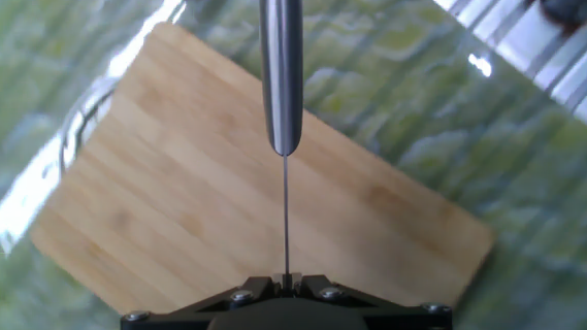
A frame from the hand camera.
the surface at [287, 74] depth estimate ... 16.4 centimetres
the surface at [545, 174] observed depth ... 36.2 centimetres
d(the surface at [259, 116], the surface at [327, 69]) ... 7.0 centimetres
depth reading for the surface at [327, 69] ... 39.2 centimetres
dist the surface at [323, 162] to the surface at [545, 174] ... 17.1 centimetres
